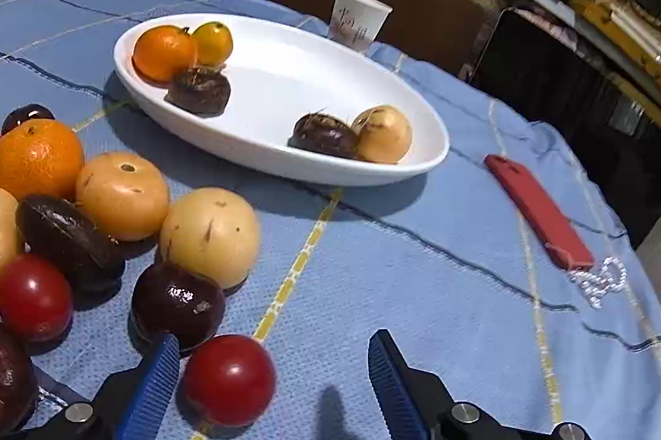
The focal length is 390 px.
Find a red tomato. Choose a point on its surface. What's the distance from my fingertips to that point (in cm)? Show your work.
Where the fingertips would meet: at (279, 345), depth ~ 12.9 cm
Red tomato: at (229, 380), depth ~ 11.0 cm
Forward = object depth - fingertip depth = 11.0 - 12.9 = -1.9 cm
Right of the fingertips ~ -1.5 cm
Down from the fingertips ~ 0.6 cm
Total distance = sqrt(forward**2 + right**2 + down**2) = sqrt((-1.9)**2 + (-1.5)**2 + 0.6**2) = 2.5 cm
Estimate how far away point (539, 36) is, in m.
0.853
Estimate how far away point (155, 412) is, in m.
0.091
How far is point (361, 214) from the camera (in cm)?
22.3
